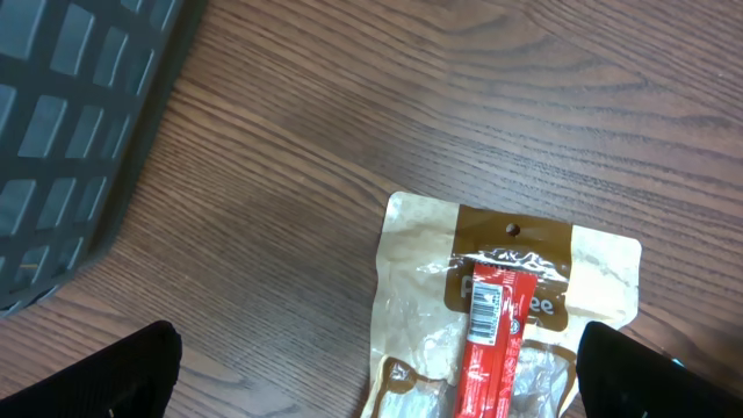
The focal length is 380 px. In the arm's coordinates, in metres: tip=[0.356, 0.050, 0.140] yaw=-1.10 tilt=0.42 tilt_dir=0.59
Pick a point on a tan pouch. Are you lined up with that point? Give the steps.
Tan pouch: pixel (442, 233)
Going straight down, the gripper lands at: (383, 254)
Offset right in the picture ≈ 0.037 m
Offset up in the picture ≈ 0.014 m
Picture right, in the arm's axes = (cos(yaw), sin(yaw)) = (cos(-1.10), sin(-1.10)) = (0.454, -0.891)
Picture up, in the arm's axes = (-sin(yaw), cos(yaw)) = (0.891, 0.454)
Move = offset right × picture right + offset up × picture up = 0.037 × (0.454, -0.891) + 0.014 × (0.891, 0.454) = (0.029, -0.027) m
Goal = tip + move = (0.356, 0.050) + (0.029, -0.027) = (0.385, 0.023) m
Length of the move = √(0.029² + (-0.027)²) = 0.040 m
Lined up (within 0.02 m)? 0.040 ≥ 0.02, so no
